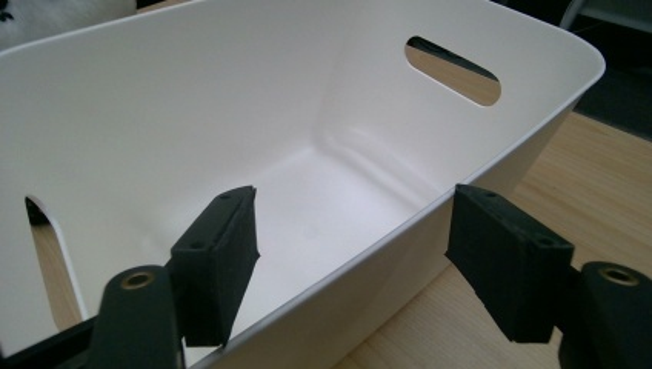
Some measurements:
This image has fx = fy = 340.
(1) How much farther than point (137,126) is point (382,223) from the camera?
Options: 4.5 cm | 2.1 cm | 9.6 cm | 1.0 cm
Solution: 4.5 cm
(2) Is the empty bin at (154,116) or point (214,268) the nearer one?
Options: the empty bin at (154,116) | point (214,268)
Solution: point (214,268)
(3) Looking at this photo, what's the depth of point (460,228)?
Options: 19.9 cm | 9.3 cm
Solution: 9.3 cm
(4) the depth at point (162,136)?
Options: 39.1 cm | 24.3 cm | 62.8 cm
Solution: 24.3 cm
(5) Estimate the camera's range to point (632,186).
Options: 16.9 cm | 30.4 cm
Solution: 30.4 cm
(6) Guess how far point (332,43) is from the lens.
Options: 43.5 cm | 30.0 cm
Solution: 30.0 cm
